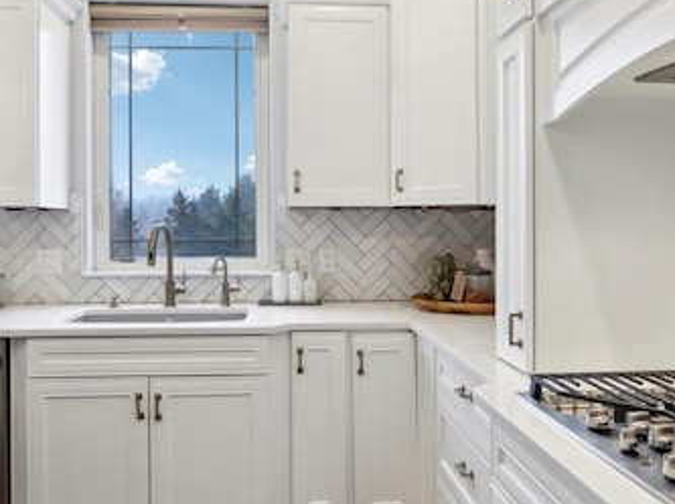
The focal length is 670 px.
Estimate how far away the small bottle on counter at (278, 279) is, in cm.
315.4
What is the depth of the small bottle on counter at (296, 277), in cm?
314.8
